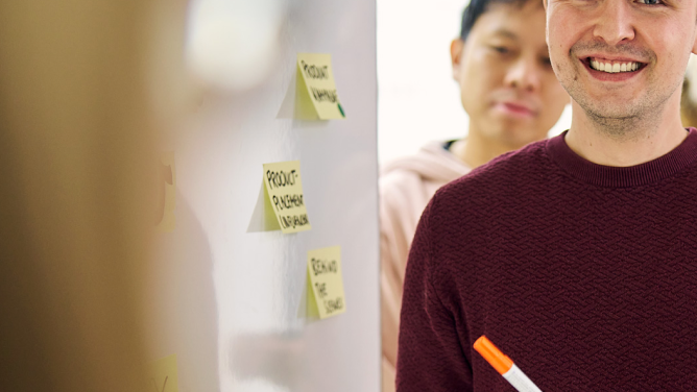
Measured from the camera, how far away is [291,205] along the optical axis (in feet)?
4.38

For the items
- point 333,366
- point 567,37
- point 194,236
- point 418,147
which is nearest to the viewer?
point 567,37

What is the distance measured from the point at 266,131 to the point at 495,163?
32cm

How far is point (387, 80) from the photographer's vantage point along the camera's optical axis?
2.11 m

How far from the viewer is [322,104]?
54.6 inches

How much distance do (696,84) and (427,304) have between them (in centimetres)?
114

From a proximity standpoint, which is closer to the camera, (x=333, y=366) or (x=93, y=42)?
(x=93, y=42)

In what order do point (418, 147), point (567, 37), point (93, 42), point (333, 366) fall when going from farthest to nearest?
1. point (418, 147)
2. point (333, 366)
3. point (567, 37)
4. point (93, 42)

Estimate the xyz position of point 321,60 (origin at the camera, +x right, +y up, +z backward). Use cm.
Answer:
(-3, 17, -139)

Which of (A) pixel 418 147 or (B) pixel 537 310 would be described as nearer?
(B) pixel 537 310

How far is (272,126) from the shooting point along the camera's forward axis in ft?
4.29

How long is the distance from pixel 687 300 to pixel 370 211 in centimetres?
61

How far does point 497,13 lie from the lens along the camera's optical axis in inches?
69.1

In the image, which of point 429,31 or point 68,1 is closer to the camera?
point 68,1

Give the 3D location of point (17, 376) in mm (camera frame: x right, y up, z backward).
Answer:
(-134, -73, -449)

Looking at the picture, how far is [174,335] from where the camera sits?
1.16m

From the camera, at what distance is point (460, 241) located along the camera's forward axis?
1.06 m

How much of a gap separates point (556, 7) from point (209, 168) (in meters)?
0.43

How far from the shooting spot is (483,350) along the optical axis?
0.92 metres

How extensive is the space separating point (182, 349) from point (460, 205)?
34 centimetres

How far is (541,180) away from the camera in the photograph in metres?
1.05

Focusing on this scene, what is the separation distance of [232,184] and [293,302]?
7.3 inches

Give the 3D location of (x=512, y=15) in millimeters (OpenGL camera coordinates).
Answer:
(266, 293, -1738)
